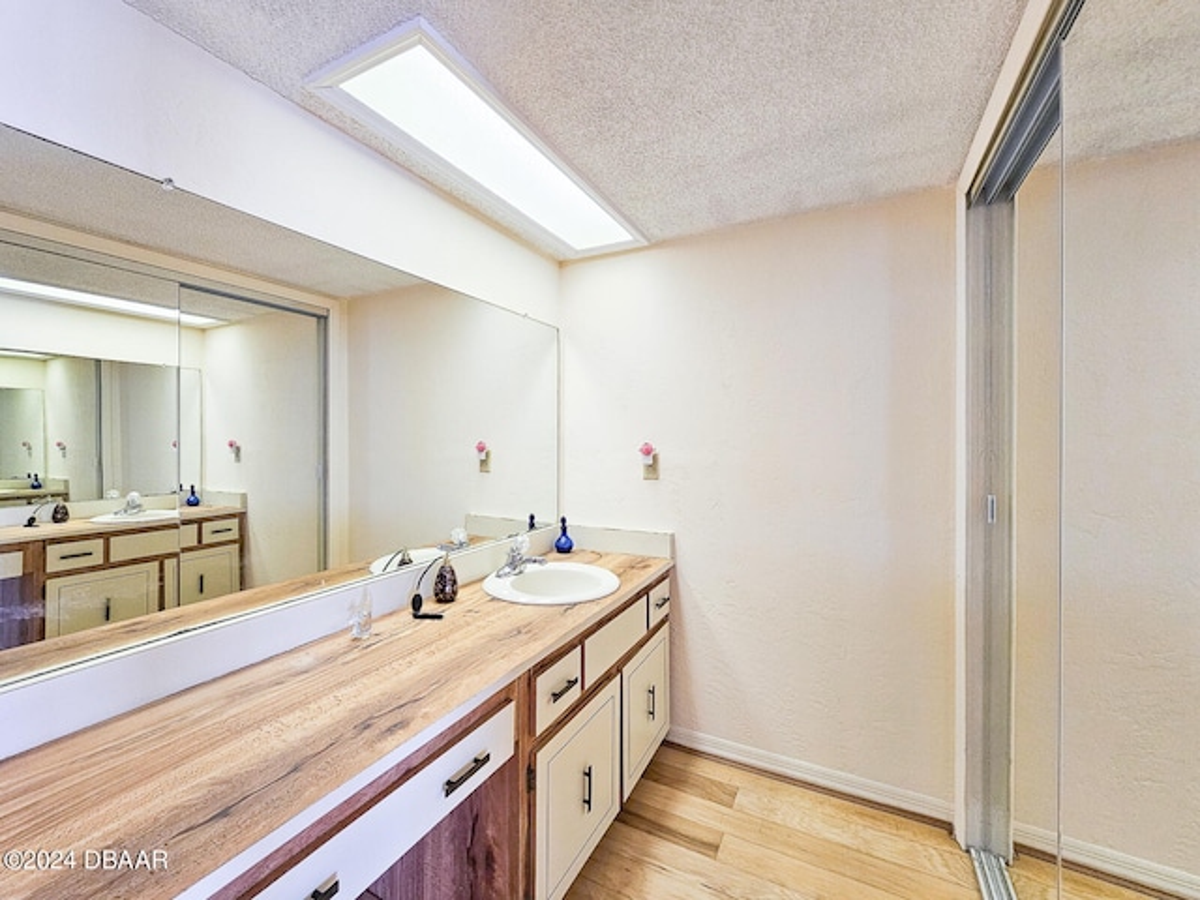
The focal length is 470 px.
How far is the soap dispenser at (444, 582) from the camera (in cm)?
155.3
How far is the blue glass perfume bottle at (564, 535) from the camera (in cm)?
220.5
